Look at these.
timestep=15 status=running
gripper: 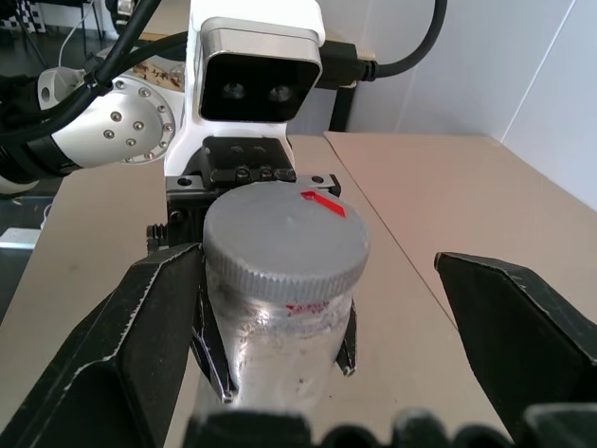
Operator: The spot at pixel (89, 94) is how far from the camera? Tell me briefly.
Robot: 14.2 cm.
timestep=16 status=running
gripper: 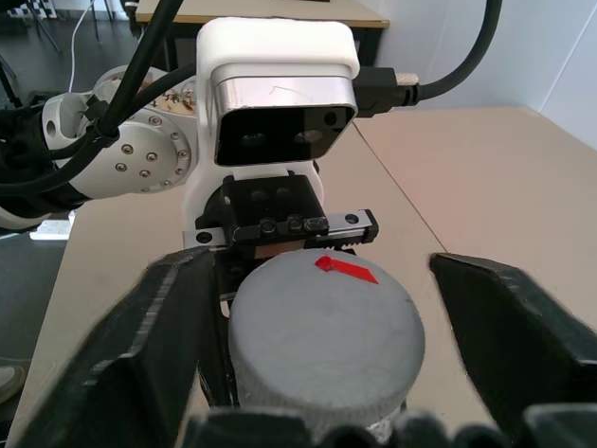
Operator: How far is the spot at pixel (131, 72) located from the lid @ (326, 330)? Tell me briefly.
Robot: roughly 9.7 cm
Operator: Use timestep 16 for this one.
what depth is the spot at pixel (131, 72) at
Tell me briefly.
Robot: About 11.6 cm from the camera.
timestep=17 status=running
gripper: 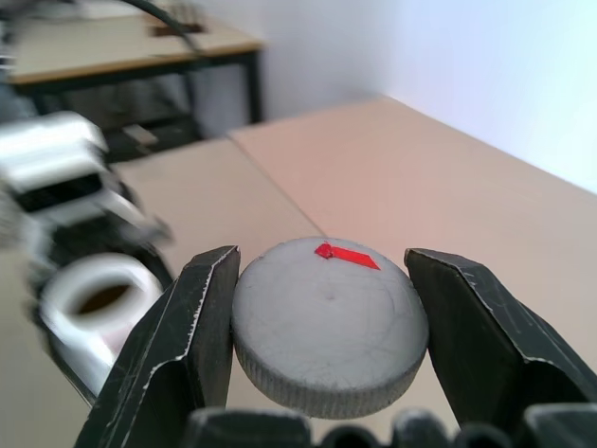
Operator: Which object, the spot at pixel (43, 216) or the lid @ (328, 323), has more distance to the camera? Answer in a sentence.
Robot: The spot at pixel (43, 216) lies farther out.
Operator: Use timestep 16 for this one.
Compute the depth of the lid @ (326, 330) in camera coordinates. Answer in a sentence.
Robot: It's 8.7 cm away.
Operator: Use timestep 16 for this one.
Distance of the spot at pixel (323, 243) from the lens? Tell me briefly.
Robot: Approximately 14.6 cm.
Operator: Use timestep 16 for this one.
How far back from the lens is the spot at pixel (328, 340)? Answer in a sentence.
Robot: I'd estimate 8.5 cm.
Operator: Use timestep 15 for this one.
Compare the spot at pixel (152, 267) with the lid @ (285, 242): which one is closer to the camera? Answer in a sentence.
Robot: It's the spot at pixel (152, 267).
